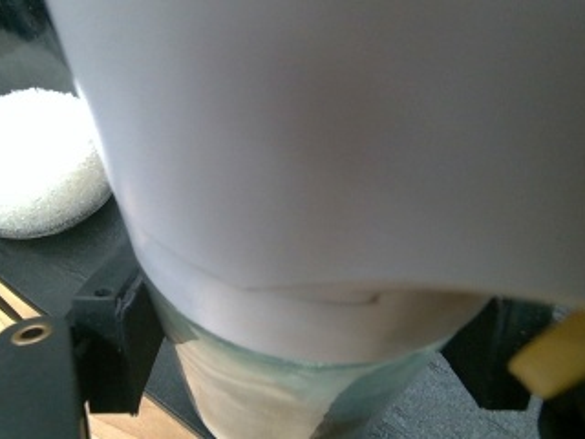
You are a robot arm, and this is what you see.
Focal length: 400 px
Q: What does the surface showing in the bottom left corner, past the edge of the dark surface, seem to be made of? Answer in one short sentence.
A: It seems to be made of light-coloured wood.
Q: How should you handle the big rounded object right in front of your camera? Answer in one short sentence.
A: Grip it evenly from both sides with gentle pressure and keep it upright.
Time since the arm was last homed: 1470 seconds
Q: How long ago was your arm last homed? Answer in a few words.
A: 1470 seconds ago
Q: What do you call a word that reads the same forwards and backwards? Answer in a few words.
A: A palindrome
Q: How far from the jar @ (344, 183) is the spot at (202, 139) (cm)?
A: 1.6
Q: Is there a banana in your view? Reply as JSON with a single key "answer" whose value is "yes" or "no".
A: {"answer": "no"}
